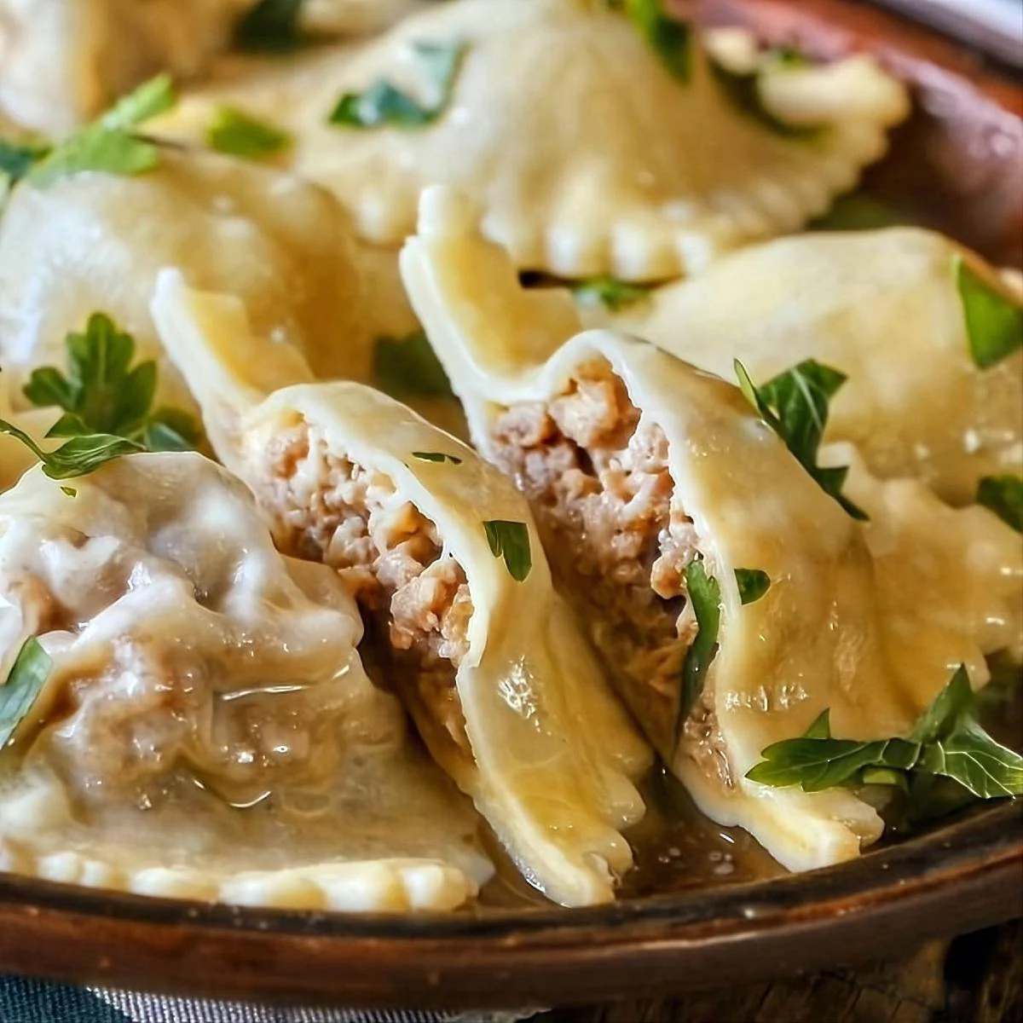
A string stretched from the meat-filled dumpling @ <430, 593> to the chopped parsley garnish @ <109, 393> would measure 47 mm.
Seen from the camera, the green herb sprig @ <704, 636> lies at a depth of 154 mm.
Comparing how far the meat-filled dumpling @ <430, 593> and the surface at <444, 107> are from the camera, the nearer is the meat-filled dumpling @ <430, 593>.
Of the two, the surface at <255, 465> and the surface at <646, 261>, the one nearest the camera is the surface at <255, 465>.
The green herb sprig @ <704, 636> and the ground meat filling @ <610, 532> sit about 13 mm from each other.
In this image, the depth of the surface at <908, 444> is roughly 186 mm.
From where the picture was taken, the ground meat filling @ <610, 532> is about 160 mm away.
